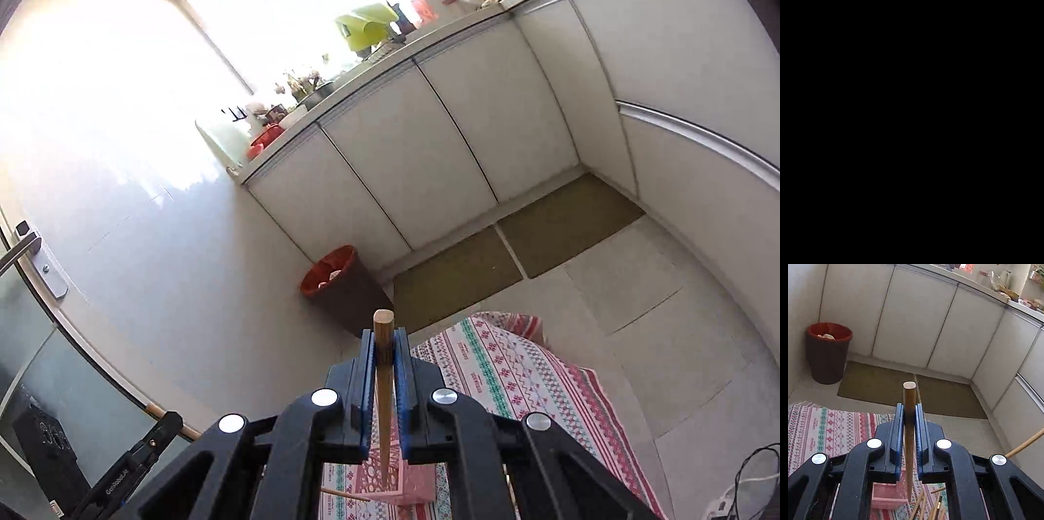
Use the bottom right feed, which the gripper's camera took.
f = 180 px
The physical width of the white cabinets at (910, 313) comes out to 39.5 centimetres.
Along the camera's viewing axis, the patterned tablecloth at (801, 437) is 38.7 centimetres out.
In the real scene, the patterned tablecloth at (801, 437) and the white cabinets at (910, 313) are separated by 90.9 centimetres, point to point.
